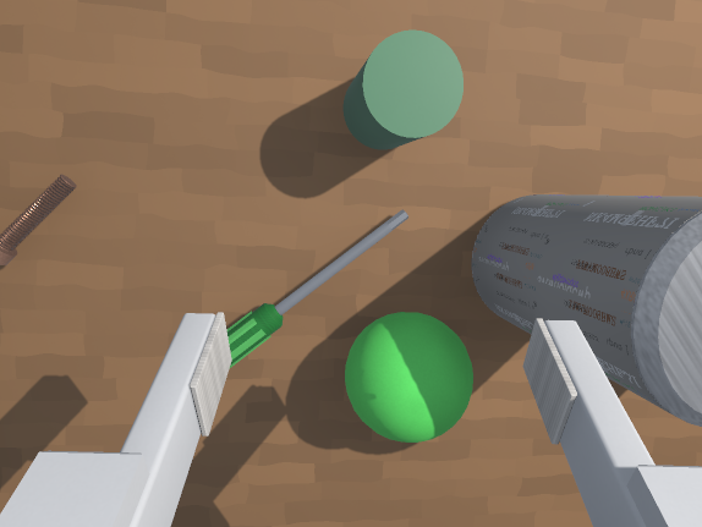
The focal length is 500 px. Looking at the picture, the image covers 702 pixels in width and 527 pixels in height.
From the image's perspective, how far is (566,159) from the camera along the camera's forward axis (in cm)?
24.9

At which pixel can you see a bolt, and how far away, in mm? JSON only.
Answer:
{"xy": [26, 223], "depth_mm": 208}

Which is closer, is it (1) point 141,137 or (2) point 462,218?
(1) point 141,137

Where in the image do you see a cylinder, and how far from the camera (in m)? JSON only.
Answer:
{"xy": [404, 91], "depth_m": 0.179}

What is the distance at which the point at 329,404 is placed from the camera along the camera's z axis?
0.25 m

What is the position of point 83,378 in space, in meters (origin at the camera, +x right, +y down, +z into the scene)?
(-0.124, 0.053, 0.230)

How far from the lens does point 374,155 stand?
0.770 ft

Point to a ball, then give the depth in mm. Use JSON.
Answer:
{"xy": [409, 377], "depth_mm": 195}

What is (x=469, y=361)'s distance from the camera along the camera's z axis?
0.696 feet

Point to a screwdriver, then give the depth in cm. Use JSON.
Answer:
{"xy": [272, 314], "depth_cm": 22.5}

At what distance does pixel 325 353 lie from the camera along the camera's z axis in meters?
0.24

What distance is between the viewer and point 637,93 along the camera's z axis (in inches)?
9.81

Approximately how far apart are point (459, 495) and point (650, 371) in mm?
165

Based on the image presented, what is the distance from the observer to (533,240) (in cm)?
19.3

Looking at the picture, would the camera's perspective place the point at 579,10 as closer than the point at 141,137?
No

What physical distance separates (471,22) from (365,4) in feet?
0.17

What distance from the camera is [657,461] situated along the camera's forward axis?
283 millimetres

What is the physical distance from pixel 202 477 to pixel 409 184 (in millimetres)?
176

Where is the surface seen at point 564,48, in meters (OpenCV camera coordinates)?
(0.104, -0.105, 0.241)

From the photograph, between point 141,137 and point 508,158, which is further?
point 508,158

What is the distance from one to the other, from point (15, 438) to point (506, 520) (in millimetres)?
253

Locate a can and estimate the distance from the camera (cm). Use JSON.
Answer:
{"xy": [629, 289], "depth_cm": 13.6}
